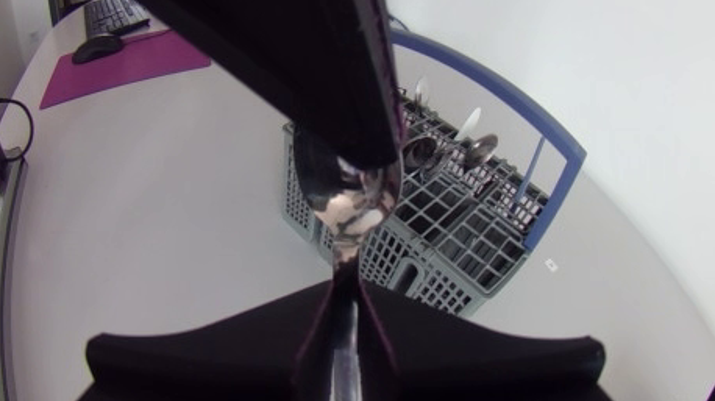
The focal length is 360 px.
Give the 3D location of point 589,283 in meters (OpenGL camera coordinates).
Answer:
(0.311, -0.112, -0.395)

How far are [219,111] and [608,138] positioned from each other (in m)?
0.669

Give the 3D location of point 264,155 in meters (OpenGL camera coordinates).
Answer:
(-0.120, 0.058, -0.445)

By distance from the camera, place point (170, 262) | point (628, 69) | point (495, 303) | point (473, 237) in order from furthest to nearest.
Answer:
point (628, 69)
point (495, 303)
point (170, 262)
point (473, 237)

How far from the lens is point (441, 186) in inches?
10.98

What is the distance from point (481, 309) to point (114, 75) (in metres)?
0.701

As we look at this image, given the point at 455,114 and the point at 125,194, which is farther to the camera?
the point at 455,114

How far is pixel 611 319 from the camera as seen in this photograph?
1.177 ft

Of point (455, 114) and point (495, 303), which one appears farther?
point (455, 114)

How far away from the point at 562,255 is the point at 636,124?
0.976ft

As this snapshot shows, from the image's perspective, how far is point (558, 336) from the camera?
334 millimetres

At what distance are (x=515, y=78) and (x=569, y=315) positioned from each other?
51.4 centimetres

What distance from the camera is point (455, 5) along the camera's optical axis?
73.5 cm

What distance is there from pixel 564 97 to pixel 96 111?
0.840 m

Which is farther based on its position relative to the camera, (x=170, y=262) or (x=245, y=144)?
(x=245, y=144)

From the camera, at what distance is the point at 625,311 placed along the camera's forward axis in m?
0.371

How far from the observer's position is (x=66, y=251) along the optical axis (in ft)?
0.945

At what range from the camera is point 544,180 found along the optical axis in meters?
0.530

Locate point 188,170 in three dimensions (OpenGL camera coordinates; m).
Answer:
(-0.208, 0.036, -0.402)

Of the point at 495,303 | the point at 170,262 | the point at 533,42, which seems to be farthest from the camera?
the point at 533,42

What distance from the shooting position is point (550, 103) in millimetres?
618

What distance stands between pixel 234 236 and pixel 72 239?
196 mm

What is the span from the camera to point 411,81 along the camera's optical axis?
66.4 cm
